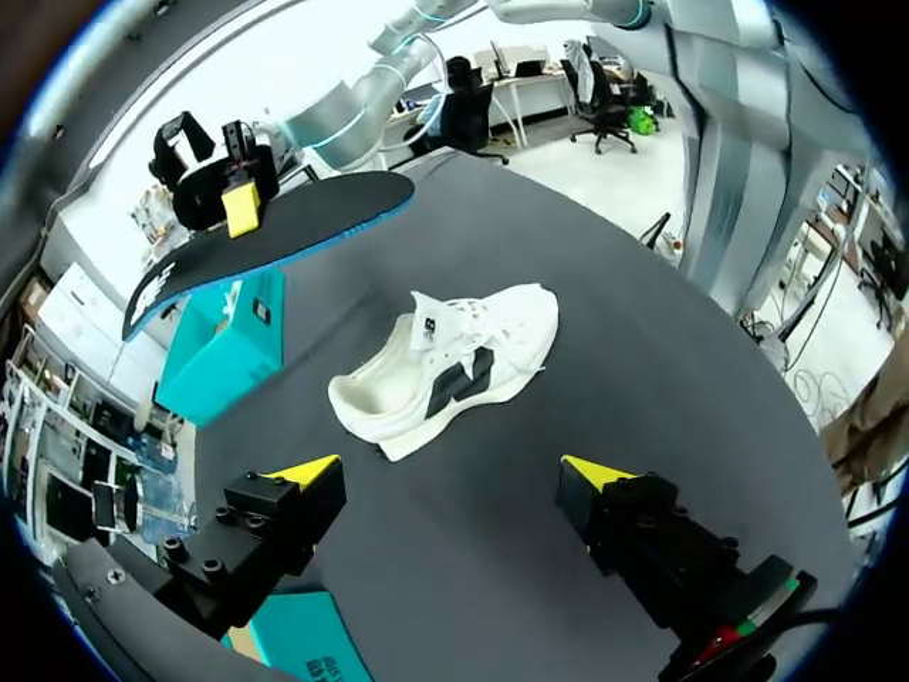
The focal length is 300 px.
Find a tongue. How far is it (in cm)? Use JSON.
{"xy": [436, 327], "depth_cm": 27.0}
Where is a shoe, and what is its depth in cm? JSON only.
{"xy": [456, 355], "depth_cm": 29.4}
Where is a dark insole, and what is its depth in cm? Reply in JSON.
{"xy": [304, 220], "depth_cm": 15.7}
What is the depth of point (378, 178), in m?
0.192
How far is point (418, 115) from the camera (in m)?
1.990
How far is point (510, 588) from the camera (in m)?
0.226
